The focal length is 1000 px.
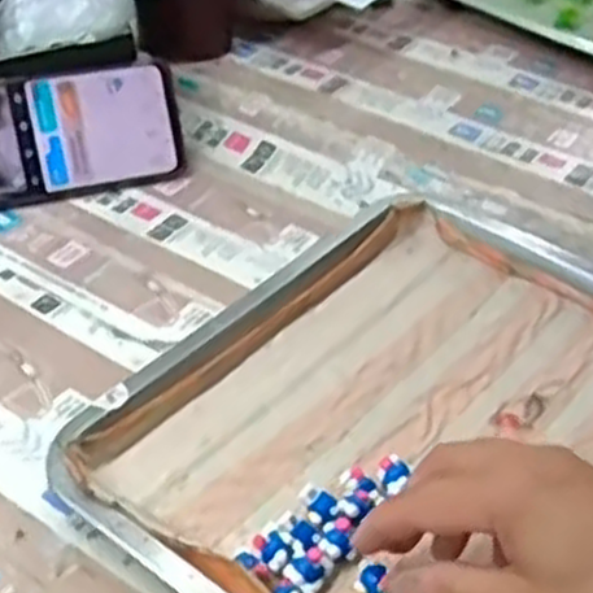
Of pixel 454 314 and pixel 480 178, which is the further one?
pixel 480 178

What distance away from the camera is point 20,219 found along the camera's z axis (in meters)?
0.610

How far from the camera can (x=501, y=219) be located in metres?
0.598

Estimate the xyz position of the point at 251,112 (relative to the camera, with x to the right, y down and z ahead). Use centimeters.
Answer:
(-3.1, -12.5, 68.0)

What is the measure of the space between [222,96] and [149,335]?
0.225 metres

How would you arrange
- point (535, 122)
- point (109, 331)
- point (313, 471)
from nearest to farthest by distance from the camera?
point (313, 471), point (109, 331), point (535, 122)

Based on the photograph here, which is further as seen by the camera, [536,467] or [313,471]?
[313,471]

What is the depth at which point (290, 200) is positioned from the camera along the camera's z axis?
639 mm

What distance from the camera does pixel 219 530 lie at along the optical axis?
0.442 meters

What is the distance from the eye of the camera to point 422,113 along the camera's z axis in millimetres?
679

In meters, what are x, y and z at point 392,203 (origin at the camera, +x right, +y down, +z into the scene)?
(0.060, -0.058, 0.622)

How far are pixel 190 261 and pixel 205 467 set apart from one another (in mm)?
156

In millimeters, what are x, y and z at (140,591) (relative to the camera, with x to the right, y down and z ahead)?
(-66, 124, 419)

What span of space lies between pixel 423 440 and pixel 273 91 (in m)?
0.299

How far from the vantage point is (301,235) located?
0.611 m

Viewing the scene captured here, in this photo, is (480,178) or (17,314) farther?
(480,178)

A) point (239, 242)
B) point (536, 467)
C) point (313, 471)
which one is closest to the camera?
point (536, 467)

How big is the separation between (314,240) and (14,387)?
20.0 centimetres

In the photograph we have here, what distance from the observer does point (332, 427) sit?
1.625 ft

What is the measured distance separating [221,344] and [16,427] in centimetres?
11.3

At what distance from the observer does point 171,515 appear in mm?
445

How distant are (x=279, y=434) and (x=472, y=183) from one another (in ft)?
0.734

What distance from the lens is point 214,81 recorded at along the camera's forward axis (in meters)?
0.700
